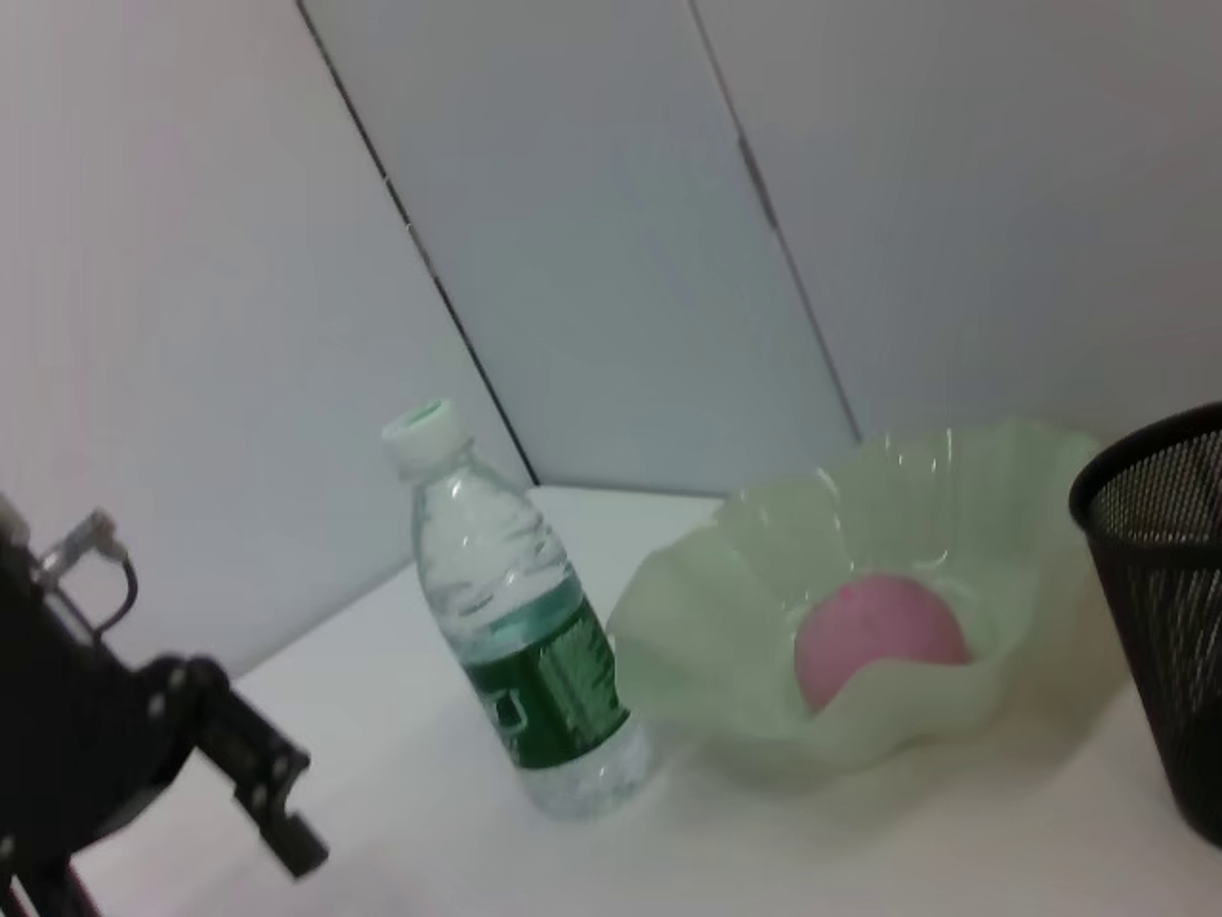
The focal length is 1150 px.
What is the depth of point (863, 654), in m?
0.426
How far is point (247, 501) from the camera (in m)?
0.826
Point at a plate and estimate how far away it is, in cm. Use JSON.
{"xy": [688, 631], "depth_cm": 51.5}
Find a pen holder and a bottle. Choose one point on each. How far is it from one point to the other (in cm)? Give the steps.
Pen holder: pixel (1165, 593), depth: about 29.5 cm
Bottle: pixel (516, 640), depth: about 45.2 cm
Offset in the image plane: about 18.2 cm
Depth offset = 45.2 - 29.5 = 15.7 cm
Total distance = sqrt(offset in the image plane^2 + depth offset^2) = sqrt(18.2^2 + 15.7^2) = 24.0 cm
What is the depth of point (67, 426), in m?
0.759
